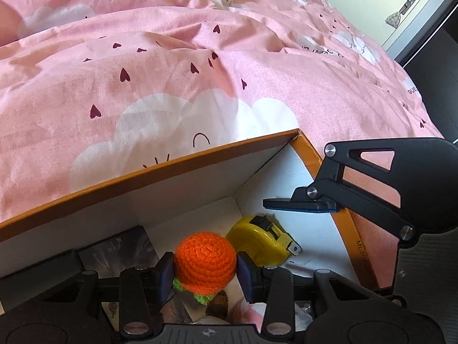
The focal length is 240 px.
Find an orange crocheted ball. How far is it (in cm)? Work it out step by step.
Position in the image: (204, 257)
Opposite edges: (205, 232), (205, 295)
Span in the image = 295 − 232 = 63 px
Actual span ≈ 3.7 cm
Depth = focal length × actual span ÷ span in the image = 240 × 3.7 ÷ 63 = 14.1 cm
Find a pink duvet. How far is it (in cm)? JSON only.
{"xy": [76, 86], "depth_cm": 17.9}
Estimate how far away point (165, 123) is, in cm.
21.5
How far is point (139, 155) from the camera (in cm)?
20.2
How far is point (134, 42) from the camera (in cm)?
22.1
